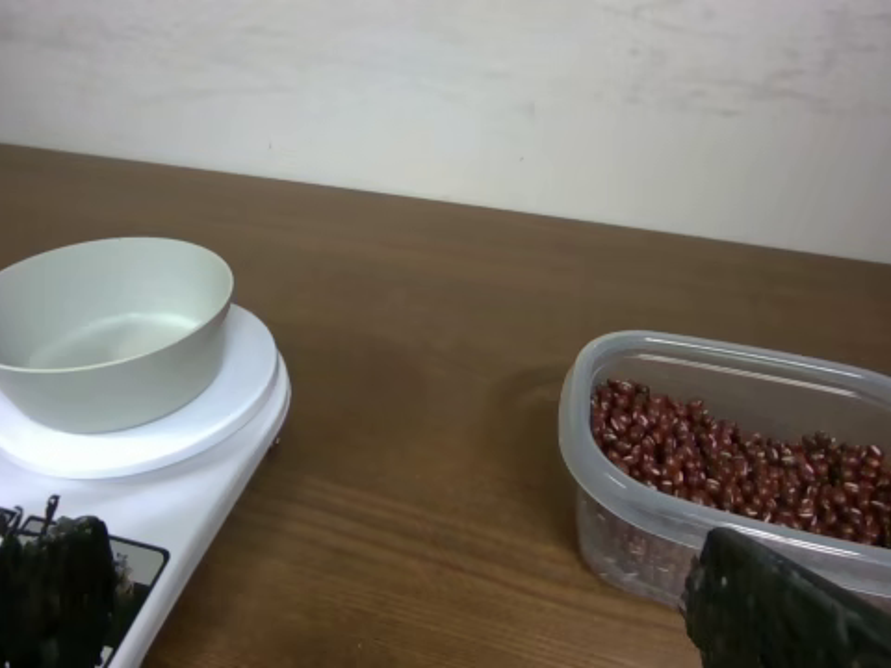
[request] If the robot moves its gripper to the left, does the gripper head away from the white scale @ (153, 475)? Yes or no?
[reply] No.
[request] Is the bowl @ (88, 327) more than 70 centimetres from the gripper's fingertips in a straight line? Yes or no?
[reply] No.
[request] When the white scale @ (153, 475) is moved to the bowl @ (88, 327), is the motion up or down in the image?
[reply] Up.
